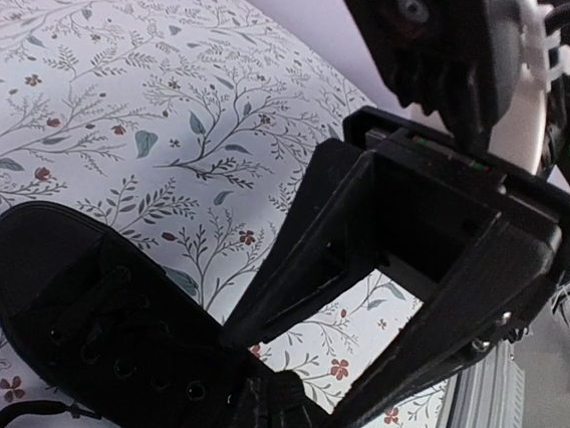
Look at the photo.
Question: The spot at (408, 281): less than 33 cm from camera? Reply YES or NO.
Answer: YES

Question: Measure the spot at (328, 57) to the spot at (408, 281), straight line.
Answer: Just about 58.6 cm.

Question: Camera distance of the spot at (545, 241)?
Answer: Somewhere near 7.3 cm.

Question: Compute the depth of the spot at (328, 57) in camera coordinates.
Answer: Approximately 62.1 cm.

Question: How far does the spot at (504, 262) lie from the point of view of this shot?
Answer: Roughly 7.5 cm.

